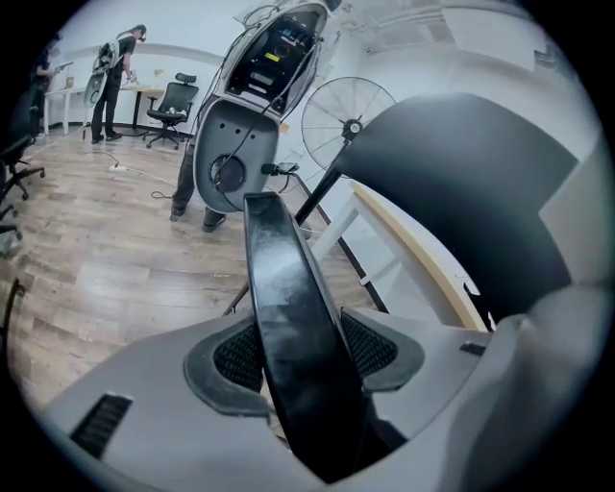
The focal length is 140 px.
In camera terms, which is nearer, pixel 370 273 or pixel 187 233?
pixel 187 233

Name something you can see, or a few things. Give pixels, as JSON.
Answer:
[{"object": "curved black bar", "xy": [280, 258]}]

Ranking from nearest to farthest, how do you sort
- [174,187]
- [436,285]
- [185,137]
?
[436,285] → [174,187] → [185,137]

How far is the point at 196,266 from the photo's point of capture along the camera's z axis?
70.0 cm

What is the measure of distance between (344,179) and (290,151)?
4.805ft

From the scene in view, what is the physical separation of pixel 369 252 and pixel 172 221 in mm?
1738

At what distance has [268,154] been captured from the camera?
589 mm

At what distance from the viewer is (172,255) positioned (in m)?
0.652

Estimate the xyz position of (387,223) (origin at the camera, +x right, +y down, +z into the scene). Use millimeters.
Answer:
(239, -53, 390)

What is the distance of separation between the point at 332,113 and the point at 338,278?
1385 mm

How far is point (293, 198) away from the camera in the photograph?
2087 millimetres

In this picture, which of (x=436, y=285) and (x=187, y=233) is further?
(x=187, y=233)

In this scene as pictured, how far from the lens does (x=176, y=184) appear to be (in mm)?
1009

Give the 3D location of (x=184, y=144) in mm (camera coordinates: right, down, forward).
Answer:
(-1859, -1494, 1586)

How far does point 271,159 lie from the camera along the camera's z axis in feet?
1.951

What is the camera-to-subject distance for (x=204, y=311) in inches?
22.59

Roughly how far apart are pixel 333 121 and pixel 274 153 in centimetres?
68.8

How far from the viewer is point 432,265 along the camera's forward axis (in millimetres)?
274
